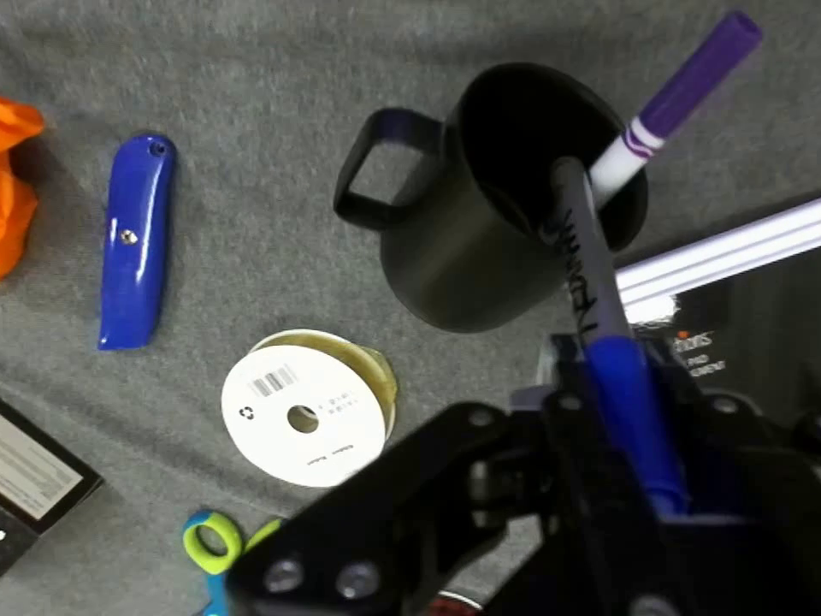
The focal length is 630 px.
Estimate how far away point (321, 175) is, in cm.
32.5
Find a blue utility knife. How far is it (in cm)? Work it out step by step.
Location: (134, 245)
Opposite edges: (105, 240), (168, 244)
Apparent size = √((168 − 105)² + (244 − 240)²) = 63 px
Physical size ≈ 3.3 cm
Depth = focal length × physical size / apparent size = 630 × 3.3 / 63 = 33.0 cm
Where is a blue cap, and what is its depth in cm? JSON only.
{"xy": [625, 393], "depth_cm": 14.3}
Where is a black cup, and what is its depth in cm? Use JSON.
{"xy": [475, 256], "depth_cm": 21.6}
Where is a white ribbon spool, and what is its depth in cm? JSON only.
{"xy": [306, 414], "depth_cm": 39.2}
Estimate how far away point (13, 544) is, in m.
0.40
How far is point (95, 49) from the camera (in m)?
0.31
